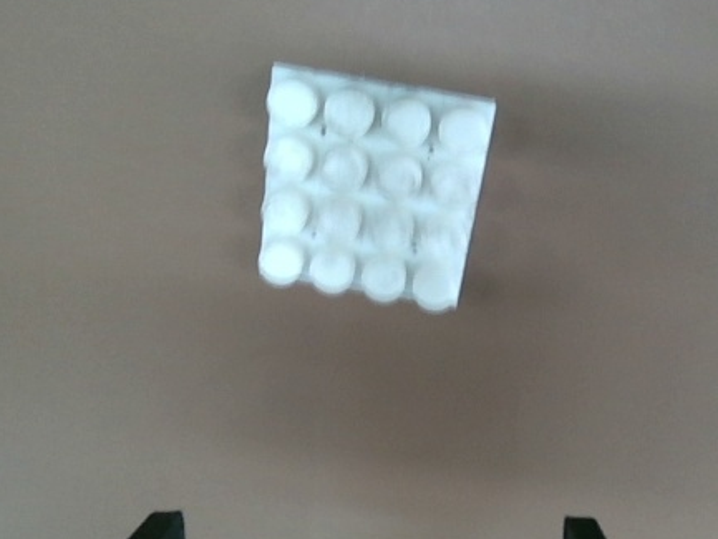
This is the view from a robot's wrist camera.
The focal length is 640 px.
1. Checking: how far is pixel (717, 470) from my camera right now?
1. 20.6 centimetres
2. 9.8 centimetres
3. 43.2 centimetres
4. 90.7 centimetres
3
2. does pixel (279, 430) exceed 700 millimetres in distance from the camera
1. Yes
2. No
2
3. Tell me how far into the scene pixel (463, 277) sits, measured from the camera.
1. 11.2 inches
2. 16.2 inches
2
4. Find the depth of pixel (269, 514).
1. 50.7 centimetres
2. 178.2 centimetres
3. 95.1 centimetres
1
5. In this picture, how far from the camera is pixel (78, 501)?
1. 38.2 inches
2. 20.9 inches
2
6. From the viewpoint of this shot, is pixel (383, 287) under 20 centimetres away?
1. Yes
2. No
2
